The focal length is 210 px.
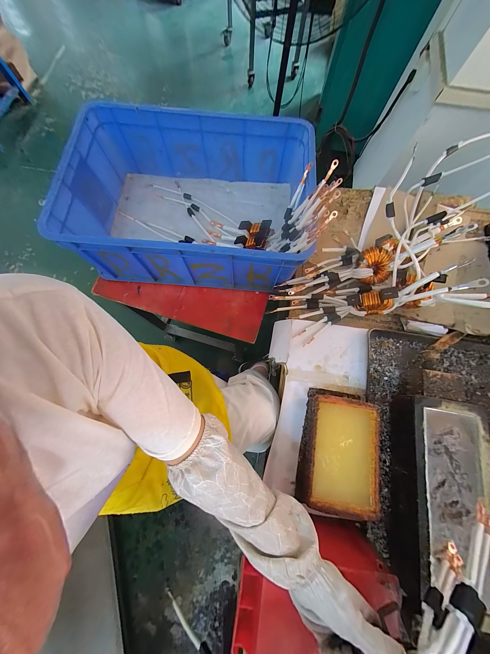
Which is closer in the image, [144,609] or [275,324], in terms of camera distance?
[275,324]

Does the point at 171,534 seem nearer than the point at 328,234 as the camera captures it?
No

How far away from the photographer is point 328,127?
1.61m

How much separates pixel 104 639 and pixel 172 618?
12.82 inches

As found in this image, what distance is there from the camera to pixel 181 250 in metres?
0.45

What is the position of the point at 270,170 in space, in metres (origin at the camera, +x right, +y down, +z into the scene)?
(0.088, -0.530, 0.705)

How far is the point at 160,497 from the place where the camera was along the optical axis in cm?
39.1

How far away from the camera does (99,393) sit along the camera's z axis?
0.631 feet

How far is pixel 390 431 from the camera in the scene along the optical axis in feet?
1.53

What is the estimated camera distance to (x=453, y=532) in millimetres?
356

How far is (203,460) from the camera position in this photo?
26.4 centimetres

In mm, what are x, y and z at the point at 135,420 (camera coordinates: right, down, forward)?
(-114, 97, 215)

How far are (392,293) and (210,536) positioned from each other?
1374 millimetres

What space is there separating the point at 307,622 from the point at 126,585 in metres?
1.30

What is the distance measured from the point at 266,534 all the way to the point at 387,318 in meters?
0.55

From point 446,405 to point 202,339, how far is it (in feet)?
2.91

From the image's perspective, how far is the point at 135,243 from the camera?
0.44 metres

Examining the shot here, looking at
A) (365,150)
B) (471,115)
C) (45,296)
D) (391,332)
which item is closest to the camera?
(45,296)

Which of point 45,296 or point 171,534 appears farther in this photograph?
point 171,534

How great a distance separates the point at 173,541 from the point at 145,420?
1317mm

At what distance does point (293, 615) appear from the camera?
0.31m

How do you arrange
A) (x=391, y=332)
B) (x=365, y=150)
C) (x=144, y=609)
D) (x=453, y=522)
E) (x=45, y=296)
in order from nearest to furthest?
(x=45, y=296) → (x=453, y=522) → (x=391, y=332) → (x=144, y=609) → (x=365, y=150)

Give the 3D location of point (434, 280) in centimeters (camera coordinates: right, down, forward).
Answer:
(42.8, -10.5, 46.8)
